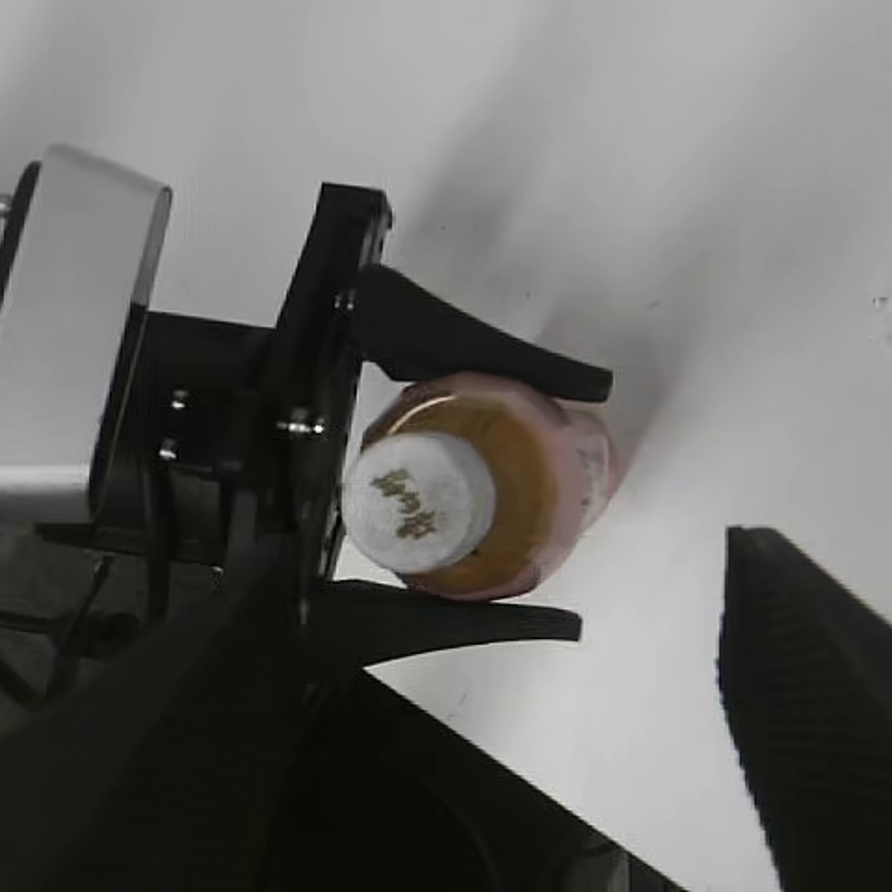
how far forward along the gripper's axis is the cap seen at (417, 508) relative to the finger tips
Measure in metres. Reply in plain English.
The forward distance from the fingertips along the gripper's axis to the cap seen at (417, 508) is 0.056m.
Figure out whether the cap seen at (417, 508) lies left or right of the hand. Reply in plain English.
In this image, the cap seen at (417, 508) sits on the gripper's left.
